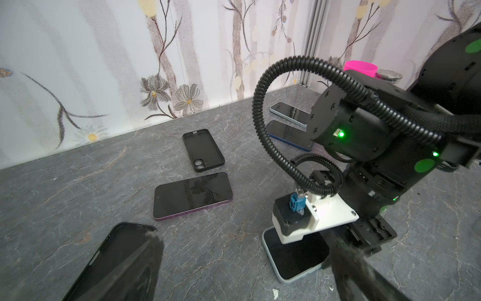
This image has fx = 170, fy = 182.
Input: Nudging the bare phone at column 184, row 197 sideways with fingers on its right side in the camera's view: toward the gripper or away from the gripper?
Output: Away from the gripper.
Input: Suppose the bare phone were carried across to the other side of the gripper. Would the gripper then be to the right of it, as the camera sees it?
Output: No.
